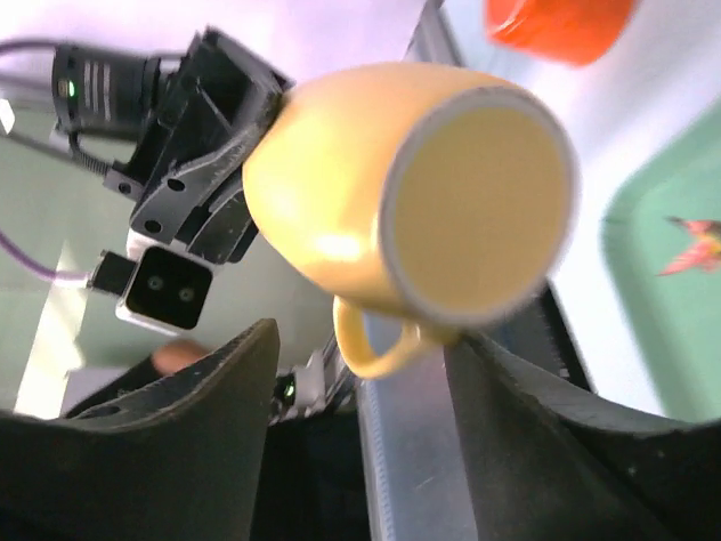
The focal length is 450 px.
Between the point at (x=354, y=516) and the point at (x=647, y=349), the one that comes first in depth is the point at (x=647, y=349).
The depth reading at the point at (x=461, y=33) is 60.0 cm.
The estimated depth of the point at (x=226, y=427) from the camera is 9.6 cm.
